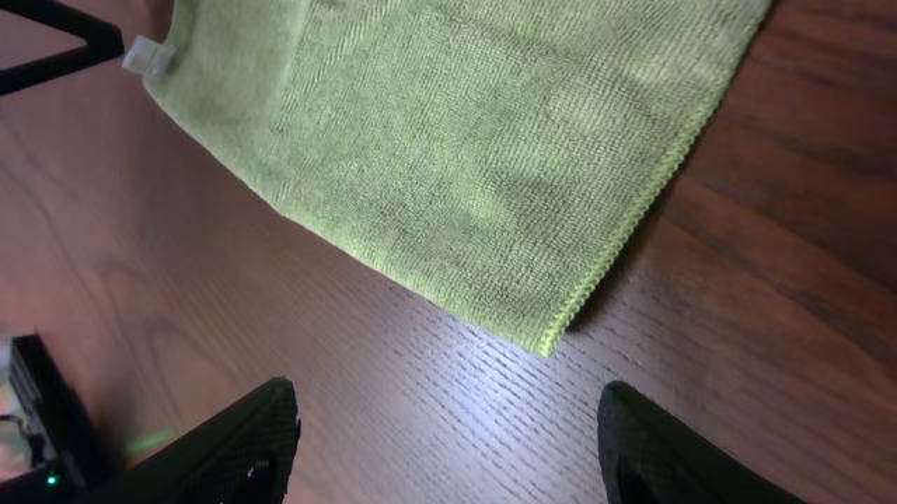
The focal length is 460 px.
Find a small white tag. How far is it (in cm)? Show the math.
Location: (147, 58)
Endpoints: (141, 74), (155, 43)
Size in the image = √((155 - 141)² + (74 - 43)²) = 34 px
Real size ≈ 2.2 cm
Depth = focal length · real size / size in the image = 460 · 2.2 / 34 = 29.8 cm
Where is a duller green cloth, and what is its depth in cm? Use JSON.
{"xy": [463, 132], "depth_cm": 17.0}
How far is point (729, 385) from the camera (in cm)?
13.3
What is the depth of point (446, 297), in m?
0.17
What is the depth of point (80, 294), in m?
0.42
